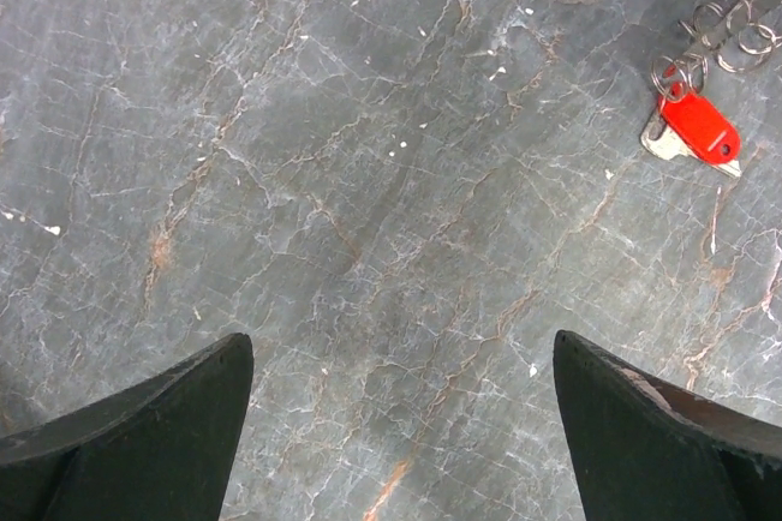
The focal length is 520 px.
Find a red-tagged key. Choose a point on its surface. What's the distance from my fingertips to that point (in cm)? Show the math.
Where the fingertips would meet: at (400, 342), depth ≈ 14.9 cm
Red-tagged key: at (697, 123), depth ≈ 25.3 cm
Ahead = object depth − fingertip depth = 25.3 − 14.9 = 10.4 cm
Right of the fingertips ≈ 14.5 cm
Down from the fingertips ≈ -9.5 cm
Total distance = √(ahead² + right² + down²) = √(10.4² + 14.5² + (-9.5)²) = 20.2 cm
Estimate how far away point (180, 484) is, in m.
0.101
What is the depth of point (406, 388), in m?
0.267
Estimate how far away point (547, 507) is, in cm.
27.0
